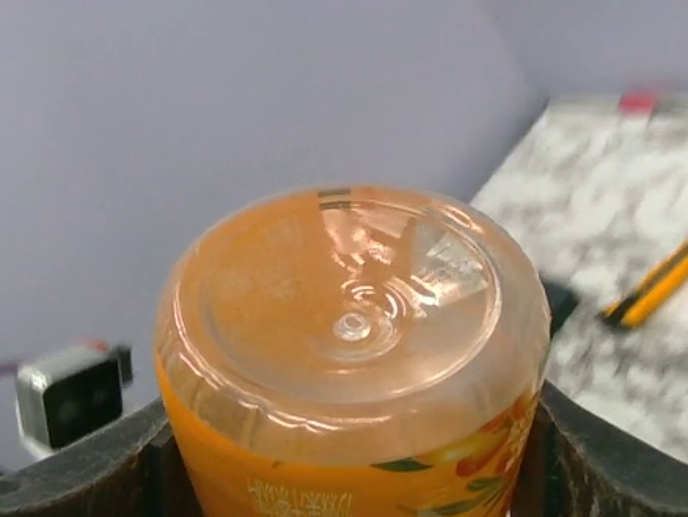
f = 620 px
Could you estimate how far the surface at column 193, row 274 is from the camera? 11.1 cm.
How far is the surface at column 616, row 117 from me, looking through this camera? 79.6 cm.
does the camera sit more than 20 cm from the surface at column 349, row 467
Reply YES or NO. NO.
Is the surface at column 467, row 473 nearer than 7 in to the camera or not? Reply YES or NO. YES.
